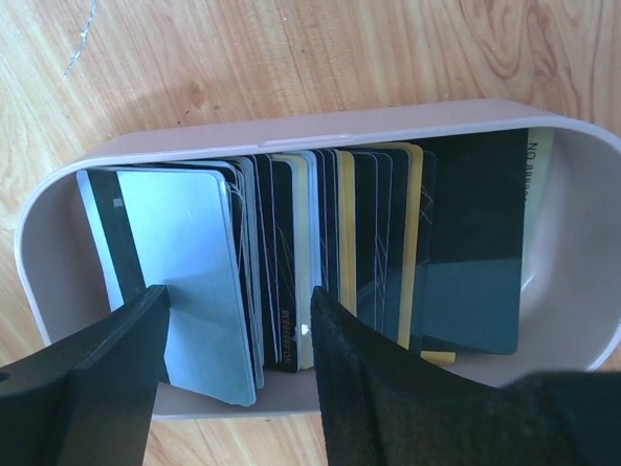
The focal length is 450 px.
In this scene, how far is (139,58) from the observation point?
149mm

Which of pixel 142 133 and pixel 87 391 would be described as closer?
pixel 87 391

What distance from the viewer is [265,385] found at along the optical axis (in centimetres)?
17.0

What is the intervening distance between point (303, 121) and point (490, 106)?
0.183 feet

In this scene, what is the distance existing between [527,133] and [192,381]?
13.7 cm

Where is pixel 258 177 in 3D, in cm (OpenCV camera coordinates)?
(-1.7, -1.8, 14.2)

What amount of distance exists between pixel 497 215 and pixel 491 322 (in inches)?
1.64

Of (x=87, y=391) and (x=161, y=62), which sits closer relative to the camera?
(x=87, y=391)

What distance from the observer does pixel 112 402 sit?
8.4 cm

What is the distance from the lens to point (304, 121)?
14.5 centimetres

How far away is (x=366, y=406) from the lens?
2.74 inches

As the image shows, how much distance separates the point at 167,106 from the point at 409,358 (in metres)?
0.120

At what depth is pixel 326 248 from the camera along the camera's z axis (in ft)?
0.504

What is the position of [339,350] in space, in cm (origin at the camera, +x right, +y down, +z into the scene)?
(0.6, 2.4, 9.2)

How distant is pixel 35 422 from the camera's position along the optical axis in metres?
0.054

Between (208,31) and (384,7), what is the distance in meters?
0.058

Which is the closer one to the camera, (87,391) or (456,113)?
(87,391)

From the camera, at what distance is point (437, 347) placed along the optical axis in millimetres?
177

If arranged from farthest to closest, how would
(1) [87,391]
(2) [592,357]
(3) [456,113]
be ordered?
(2) [592,357]
(3) [456,113]
(1) [87,391]

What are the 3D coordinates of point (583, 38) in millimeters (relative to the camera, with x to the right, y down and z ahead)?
(87, -63, 156)

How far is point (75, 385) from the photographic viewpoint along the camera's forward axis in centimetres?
6.7

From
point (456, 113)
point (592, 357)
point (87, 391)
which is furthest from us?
point (592, 357)

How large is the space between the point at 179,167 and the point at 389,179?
6.5 centimetres
